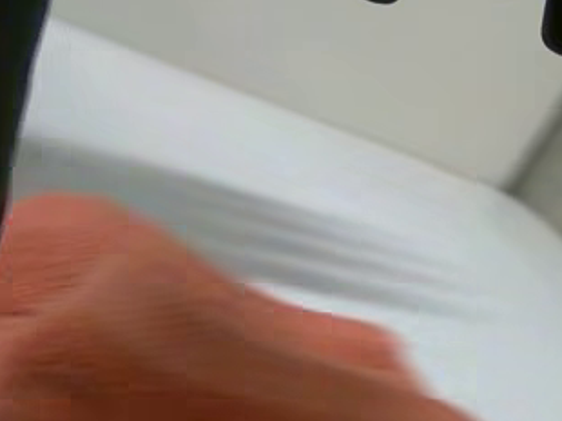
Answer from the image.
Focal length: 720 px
Input: From where this photo was taken, how far away is the spot at pixel (506,352)? Write numbers in words.
Output: Forty-one centimetres
Input: From where this photo was taken, how far away is the spot at pixel (347,15)? Write numbers in words.
Output: Sixty-six centimetres
Input: From where this photo was taken, how far away is the spot at pixel (457,24)? Write numbers in words.
Output: Seventy centimetres
Input: From where this photo was taken, how far away is the spot at pixel (503,140)? Write numbers in words.
Output: Seventy-nine centimetres
Input: From where this photo was taken, how far away is the spot at pixel (486,314)? Write numbers in words.
Output: Forty-five centimetres
Input: From where this photo was taken, how far away is the spot at pixel (296,153)? Write numbers in words.
Output: Fifty-seven centimetres
Input: I want to know how far the spot at pixel (307,51) is from the camera. Write numbers in words.
Output: Sixty-six centimetres
Input: Checking: how far is the spot at pixel (457,24) from the spot at pixel (296,153)? Write numbers in words.
Output: Twenty-five centimetres
